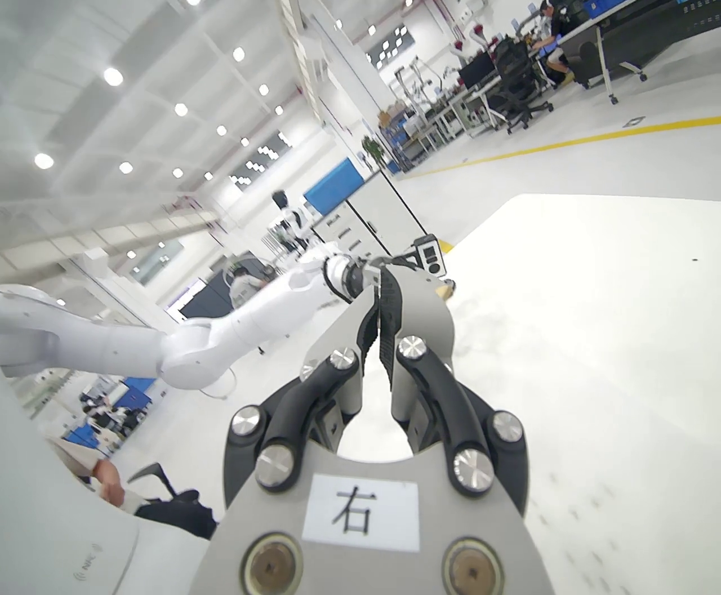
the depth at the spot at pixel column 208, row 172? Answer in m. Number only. 5.99
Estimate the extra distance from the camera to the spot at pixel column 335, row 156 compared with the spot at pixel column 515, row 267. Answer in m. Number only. 5.85
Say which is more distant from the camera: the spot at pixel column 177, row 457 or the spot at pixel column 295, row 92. spot at pixel column 295, row 92
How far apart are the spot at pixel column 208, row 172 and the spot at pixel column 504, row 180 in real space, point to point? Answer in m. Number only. 6.21
